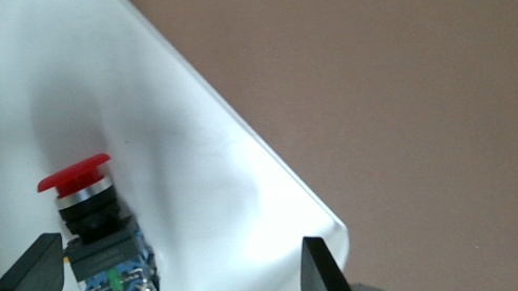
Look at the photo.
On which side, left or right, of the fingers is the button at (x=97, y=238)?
left

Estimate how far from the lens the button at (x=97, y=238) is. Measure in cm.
20.8 centimeters

